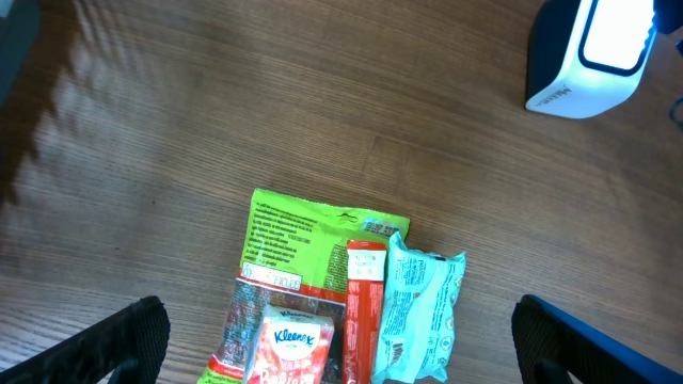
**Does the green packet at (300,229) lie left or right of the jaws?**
Left.

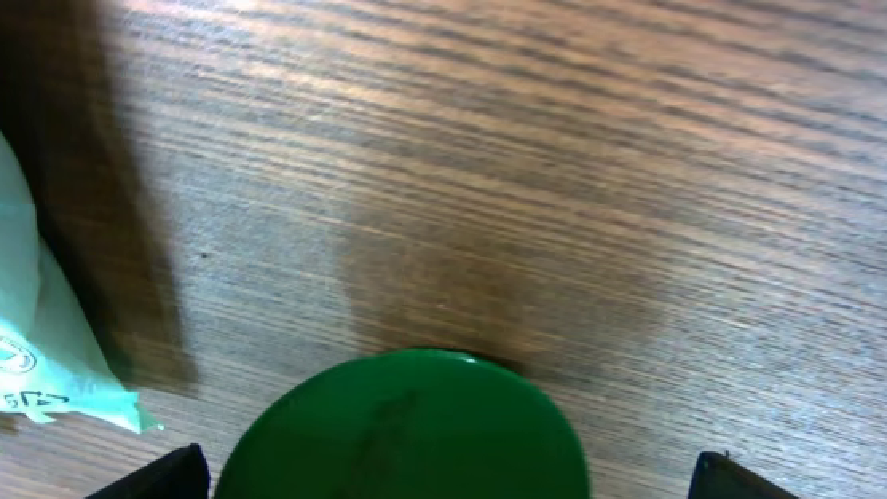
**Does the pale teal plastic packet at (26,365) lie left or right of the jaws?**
Left.

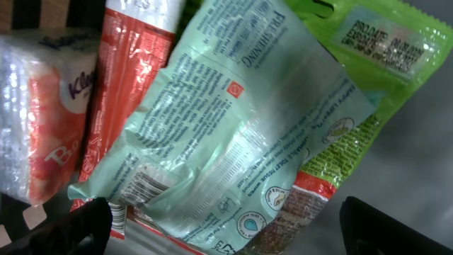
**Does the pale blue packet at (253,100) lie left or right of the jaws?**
Right.

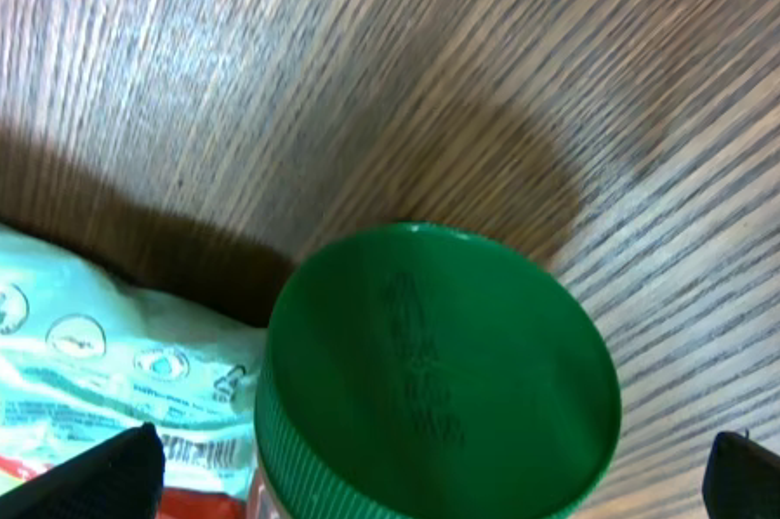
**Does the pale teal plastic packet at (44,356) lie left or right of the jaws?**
Left.

